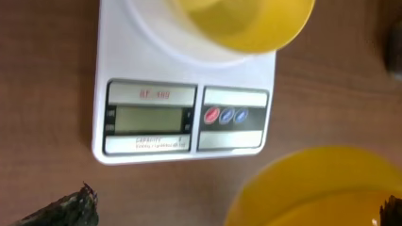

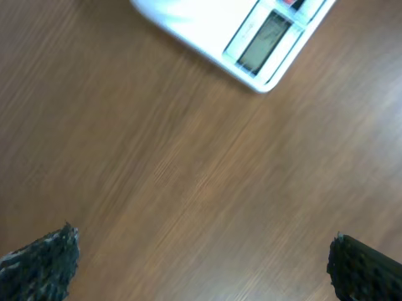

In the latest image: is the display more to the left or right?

right

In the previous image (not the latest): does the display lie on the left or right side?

left

